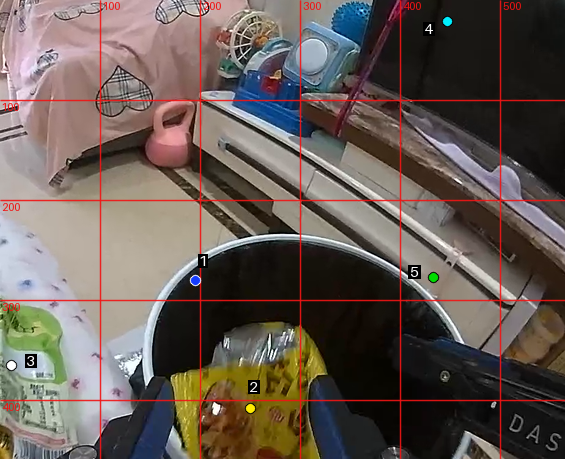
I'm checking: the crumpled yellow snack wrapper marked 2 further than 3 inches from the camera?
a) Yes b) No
a)
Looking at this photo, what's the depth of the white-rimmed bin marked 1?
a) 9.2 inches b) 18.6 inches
a)
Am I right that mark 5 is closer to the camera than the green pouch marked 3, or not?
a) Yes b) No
b)
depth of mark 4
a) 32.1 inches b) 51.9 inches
a)
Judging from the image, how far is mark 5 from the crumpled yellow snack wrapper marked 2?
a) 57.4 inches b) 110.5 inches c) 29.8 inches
c)
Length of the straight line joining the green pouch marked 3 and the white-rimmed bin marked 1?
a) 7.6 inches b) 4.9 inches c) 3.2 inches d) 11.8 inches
b)
